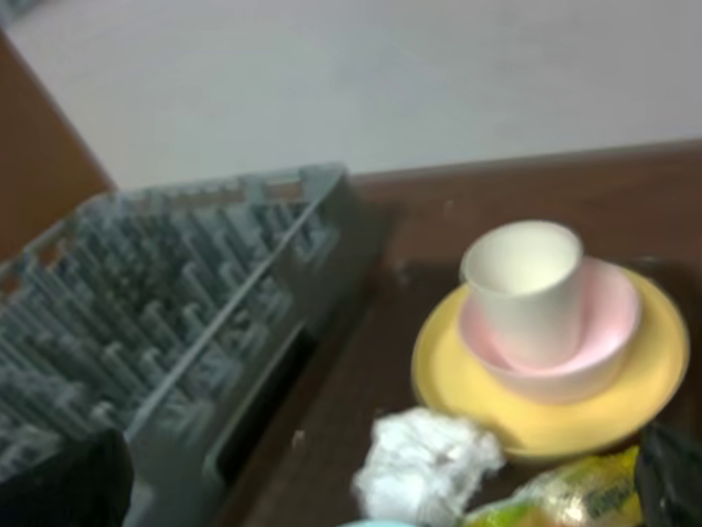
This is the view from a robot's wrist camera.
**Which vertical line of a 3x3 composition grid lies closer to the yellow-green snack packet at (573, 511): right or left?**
right

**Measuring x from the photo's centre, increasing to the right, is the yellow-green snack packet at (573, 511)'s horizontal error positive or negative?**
positive

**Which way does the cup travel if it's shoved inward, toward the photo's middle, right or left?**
left

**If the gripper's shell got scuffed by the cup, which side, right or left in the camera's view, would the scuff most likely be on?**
right

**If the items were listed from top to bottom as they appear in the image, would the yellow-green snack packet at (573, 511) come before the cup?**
no

